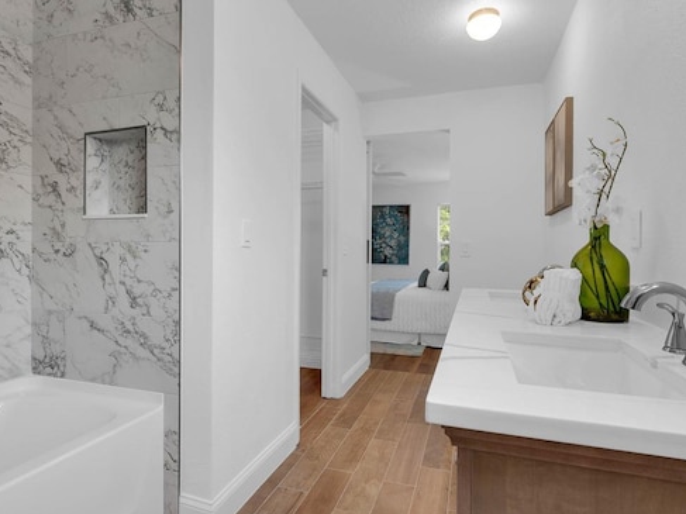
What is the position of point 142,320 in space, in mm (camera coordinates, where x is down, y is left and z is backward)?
(259, 812, -1670)

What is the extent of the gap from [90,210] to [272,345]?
39.9 inches

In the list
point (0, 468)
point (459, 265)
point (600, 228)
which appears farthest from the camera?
point (459, 265)

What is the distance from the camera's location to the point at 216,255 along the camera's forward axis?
1538 millimetres

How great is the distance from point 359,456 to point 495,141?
2.55 meters

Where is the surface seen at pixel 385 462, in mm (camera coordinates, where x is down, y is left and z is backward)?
(1060, -223, -2033)

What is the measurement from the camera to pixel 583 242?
1.86 m

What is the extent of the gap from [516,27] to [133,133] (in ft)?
7.06

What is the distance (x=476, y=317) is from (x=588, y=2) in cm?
171

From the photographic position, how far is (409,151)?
16.6 ft

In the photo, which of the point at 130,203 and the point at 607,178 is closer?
the point at 607,178

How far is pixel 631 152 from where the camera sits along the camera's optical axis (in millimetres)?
1295

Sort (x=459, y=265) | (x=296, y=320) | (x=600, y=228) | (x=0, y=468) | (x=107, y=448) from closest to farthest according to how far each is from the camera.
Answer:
(x=600, y=228) → (x=107, y=448) → (x=0, y=468) → (x=296, y=320) → (x=459, y=265)

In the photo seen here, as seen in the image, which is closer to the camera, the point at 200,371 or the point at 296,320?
the point at 200,371

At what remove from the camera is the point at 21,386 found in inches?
73.4

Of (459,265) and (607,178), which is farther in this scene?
(459,265)

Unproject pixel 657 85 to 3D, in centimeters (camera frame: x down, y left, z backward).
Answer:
(-51, -93, -111)

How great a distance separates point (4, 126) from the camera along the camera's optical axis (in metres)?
1.83

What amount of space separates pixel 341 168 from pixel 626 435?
268cm

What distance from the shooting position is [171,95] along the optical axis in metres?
1.61

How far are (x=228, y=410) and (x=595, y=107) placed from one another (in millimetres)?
2049

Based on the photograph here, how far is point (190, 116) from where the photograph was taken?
1554mm

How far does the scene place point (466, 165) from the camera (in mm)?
3249
